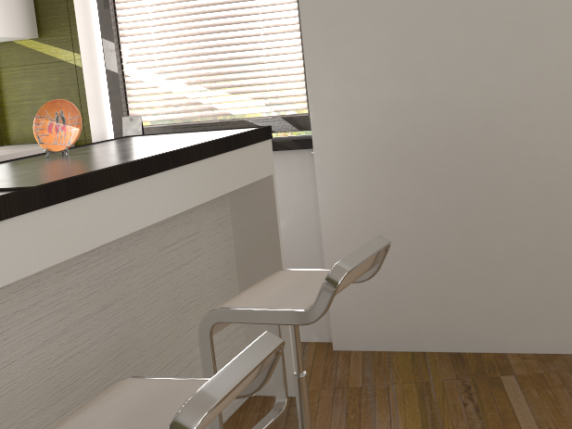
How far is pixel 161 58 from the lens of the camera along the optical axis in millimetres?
4317

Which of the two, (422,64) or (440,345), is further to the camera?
(440,345)

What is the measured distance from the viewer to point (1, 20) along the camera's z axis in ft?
13.3

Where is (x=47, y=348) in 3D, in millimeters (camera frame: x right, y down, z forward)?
(-647, 364, 2316)

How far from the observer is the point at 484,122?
350cm

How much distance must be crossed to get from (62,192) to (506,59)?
2099mm

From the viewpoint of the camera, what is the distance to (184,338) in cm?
303

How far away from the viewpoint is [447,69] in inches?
138

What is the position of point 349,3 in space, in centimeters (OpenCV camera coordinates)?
(28, -94, 360)

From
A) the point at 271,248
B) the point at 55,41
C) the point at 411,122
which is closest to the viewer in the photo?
the point at 271,248

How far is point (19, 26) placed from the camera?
4177mm

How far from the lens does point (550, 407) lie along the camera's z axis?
3079 mm

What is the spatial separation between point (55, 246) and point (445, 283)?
83.5 inches

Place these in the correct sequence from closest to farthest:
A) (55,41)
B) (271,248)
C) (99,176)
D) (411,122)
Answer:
1. (99,176)
2. (271,248)
3. (411,122)
4. (55,41)

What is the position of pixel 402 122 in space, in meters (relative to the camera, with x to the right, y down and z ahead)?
(0.52, -0.41, 3.62)

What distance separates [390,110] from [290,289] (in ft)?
5.07

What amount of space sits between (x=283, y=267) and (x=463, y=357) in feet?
3.15

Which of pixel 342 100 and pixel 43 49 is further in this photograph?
pixel 43 49

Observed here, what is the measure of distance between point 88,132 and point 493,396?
2431 mm

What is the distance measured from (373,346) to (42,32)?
7.65 ft

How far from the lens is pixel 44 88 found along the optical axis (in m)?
4.38

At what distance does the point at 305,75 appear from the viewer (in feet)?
13.2

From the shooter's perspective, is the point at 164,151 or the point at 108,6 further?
the point at 108,6
